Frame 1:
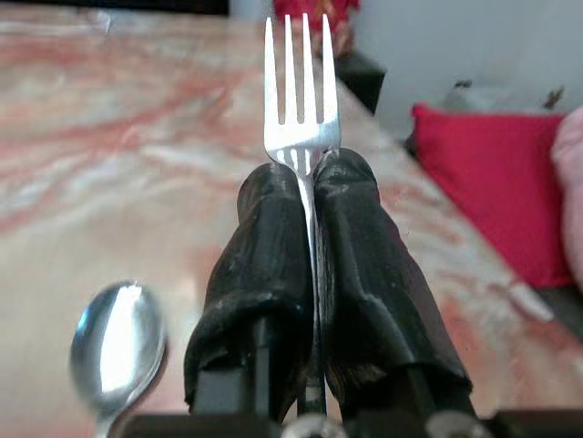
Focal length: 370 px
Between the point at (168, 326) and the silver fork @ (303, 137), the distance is 12.9 centimetres.
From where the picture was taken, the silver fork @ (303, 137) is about 10.9 centimetres away.
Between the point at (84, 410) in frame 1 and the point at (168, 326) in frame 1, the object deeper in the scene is the point at (168, 326) in frame 1.
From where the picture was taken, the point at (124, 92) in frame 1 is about 39.3 centimetres away.
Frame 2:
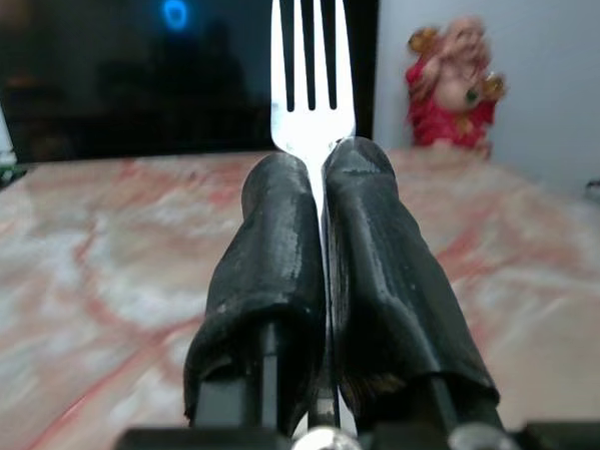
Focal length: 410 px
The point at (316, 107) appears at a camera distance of 11.2 centimetres.
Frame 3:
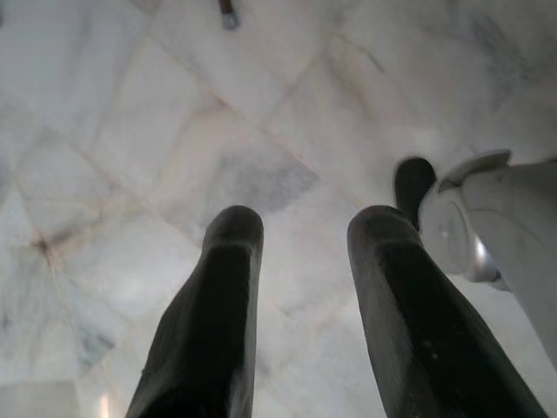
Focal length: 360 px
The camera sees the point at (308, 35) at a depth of 55.1 centimetres.
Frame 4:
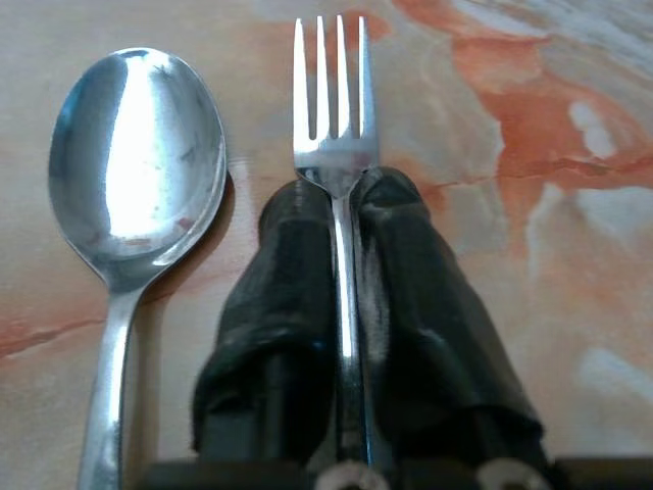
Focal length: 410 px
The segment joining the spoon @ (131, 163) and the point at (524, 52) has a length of 13.8 centimetres.
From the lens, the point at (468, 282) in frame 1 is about 23.7 centimetres away.
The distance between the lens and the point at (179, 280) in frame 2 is 38.3 centimetres.
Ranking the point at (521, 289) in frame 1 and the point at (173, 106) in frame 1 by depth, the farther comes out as the point at (173, 106) in frame 1.
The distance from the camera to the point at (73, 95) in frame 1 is 37.6 centimetres.
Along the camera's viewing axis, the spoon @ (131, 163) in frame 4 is 9.5 centimetres out.
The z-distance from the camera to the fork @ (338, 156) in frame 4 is 12.0 centimetres.
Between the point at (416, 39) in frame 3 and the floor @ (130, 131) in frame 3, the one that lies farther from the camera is the floor @ (130, 131) in frame 3.
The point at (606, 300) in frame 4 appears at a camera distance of 9.9 centimetres.
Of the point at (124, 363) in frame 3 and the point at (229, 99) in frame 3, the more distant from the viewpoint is the point at (124, 363) in frame 3.
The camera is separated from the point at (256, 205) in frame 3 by 60.4 centimetres.
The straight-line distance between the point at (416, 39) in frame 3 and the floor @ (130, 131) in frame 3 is 48.5 centimetres.
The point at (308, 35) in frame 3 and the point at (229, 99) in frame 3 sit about 15.9 centimetres from each other.
